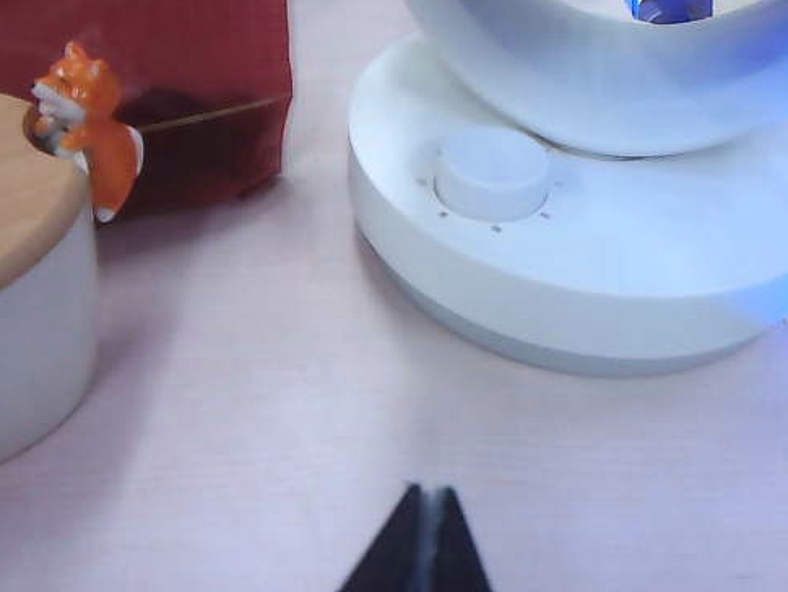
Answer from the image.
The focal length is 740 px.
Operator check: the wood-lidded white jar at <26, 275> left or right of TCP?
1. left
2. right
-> 1
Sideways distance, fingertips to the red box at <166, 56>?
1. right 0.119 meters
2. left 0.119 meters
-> 2
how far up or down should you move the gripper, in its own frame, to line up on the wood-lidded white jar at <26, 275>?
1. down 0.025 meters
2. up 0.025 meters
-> 1
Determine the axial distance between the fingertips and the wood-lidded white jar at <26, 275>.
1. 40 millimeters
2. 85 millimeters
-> 2
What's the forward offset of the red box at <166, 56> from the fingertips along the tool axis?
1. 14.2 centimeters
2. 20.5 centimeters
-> 2
